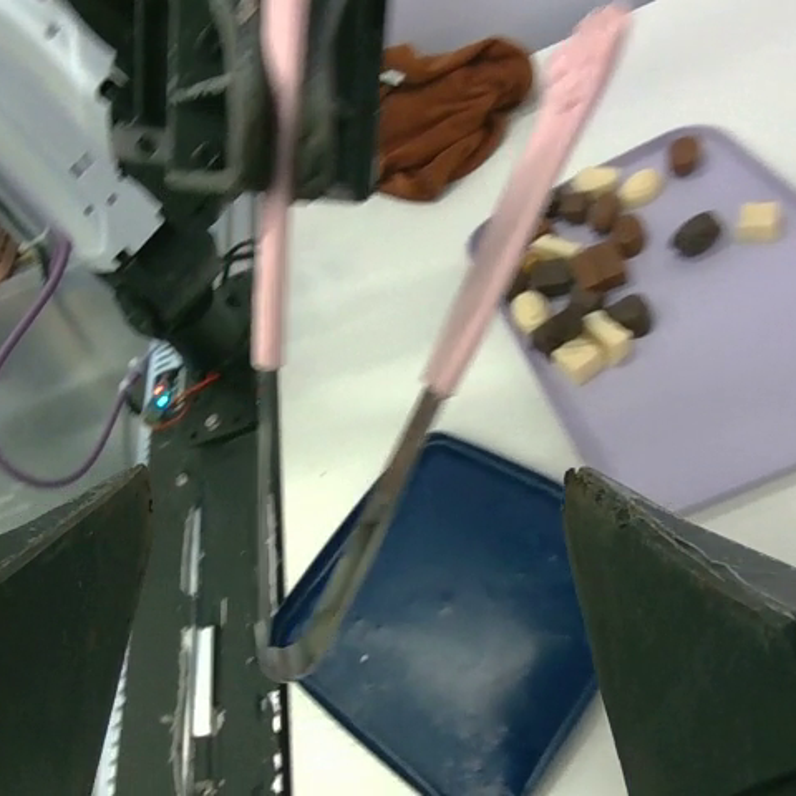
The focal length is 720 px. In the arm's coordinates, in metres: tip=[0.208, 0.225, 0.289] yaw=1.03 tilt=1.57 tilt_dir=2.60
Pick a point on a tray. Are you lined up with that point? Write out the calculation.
Tray: at (451, 679)
Spot straight below the gripper: (564, 769)
Error right in the image: about -0.054 m
Error up in the image: about 0.051 m
Image right, in the arm's axes = (cos(yaw), sin(yaw)) = (cos(1.03), sin(1.03)) = (0.515, 0.857)
Image up, in the arm's axes = (-sin(yaw), cos(yaw)) = (-0.857, 0.515)
Move = error right * image right + error up * image up = -0.054 * (0.515, 0.857) + 0.051 * (-0.857, 0.515) = (-0.072, -0.020) m
Goal = tip + move = (0.208, 0.225) + (-0.072, -0.020) = (0.136, 0.205) m
Distance to move = sqrt((-0.072)^2 + (-0.020)^2) = 0.075 m
Lined up (within 0.02 m)? 0.075 >= 0.02, so no
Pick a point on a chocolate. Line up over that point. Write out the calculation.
Chocolate: at (700, 231)
Spot straight below the gripper: (564, 769)
Error right in the image: about 0.155 m
Error up in the image: about 0.322 m
Image right, in the arm's axes = (cos(yaw), sin(yaw)) = (cos(1.03), sin(1.03)) = (0.515, 0.857)
Image up, in the arm's axes = (-sin(yaw), cos(yaw)) = (-0.857, 0.515)
Move = error right * image right + error up * image up = 0.155 * (0.515, 0.857) + 0.322 * (-0.857, 0.515) = (-0.196, 0.299) m
Goal = tip + move = (0.208, 0.225) + (-0.196, 0.299) = (0.012, 0.524) m
Distance to move = sqrt((-0.196)^2 + 0.299^2) = 0.358 m
Already lined up (within 0.02 m)? 0.358 >= 0.02, so no
